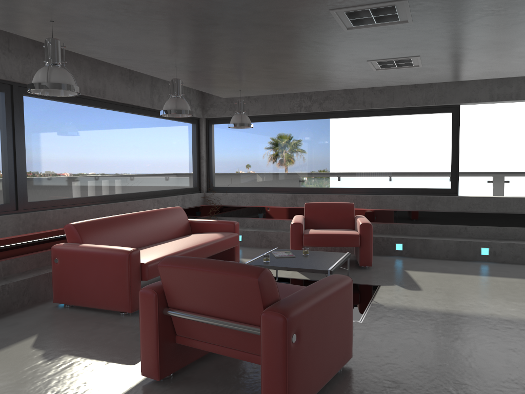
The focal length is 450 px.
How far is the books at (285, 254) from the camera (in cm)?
544.7
